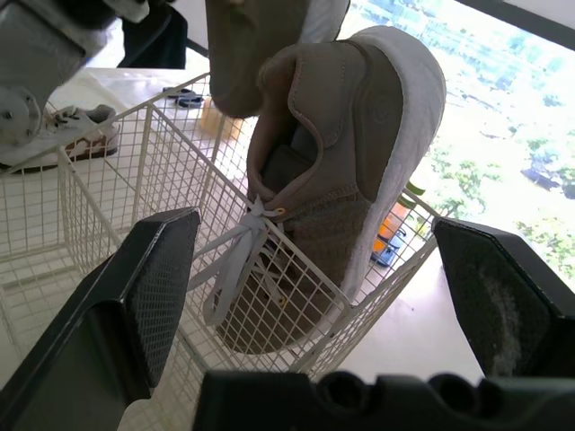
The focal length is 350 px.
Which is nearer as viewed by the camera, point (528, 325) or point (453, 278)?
point (528, 325)

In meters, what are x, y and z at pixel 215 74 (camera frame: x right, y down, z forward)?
(-0.052, -0.098, 0.244)

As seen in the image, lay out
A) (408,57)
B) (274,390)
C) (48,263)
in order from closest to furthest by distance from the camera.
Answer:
(274,390) → (408,57) → (48,263)

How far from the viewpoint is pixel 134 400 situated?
6.8 cm

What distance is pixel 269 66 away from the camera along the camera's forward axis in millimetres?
185

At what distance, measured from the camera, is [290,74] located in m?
0.185

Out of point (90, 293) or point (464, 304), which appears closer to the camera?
point (90, 293)

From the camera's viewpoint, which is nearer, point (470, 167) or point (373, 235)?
point (373, 235)

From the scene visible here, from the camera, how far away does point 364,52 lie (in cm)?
19.7

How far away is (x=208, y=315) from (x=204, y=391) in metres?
0.179

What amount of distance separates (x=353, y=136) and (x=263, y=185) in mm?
65

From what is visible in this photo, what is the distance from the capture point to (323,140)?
19.2 cm

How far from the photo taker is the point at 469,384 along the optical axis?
4.9 cm

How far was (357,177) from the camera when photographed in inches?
8.13

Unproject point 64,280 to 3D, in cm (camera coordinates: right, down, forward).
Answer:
(-22.8, 6.6, 35.1)

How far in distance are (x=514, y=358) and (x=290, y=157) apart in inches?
6.65

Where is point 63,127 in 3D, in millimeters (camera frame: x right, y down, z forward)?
(-300, -115, 461)

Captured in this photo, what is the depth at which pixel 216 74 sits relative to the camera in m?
0.244

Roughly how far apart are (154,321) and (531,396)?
0.209ft

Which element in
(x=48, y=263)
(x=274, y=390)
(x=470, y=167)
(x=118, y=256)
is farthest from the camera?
(x=470, y=167)

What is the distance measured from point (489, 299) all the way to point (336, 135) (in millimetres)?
134

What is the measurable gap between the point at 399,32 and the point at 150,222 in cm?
20.4

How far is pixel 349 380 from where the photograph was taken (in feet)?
0.161
